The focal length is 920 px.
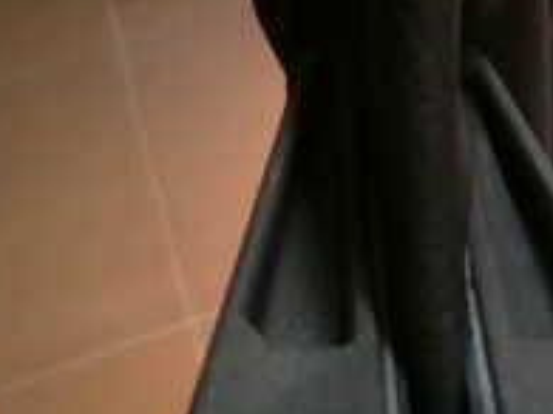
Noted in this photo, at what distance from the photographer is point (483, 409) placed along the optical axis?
86 mm

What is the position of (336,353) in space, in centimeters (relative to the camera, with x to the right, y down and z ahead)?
(0.6, 1.4, 8.8)

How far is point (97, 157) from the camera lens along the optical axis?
173.8 cm

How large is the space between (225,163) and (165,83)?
10.86 inches

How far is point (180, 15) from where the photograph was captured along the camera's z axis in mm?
2001

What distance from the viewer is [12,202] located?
1689 millimetres

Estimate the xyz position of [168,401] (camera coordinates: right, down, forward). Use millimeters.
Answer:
(-152, 277, 1371)

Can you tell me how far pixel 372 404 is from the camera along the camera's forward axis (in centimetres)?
8.4

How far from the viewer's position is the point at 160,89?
1.85m

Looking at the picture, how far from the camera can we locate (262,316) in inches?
3.68

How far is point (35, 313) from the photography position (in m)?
1.51

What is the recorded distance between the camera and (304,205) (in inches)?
4.03

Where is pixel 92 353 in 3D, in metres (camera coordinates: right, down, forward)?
(-0.279, 0.220, 1.450)
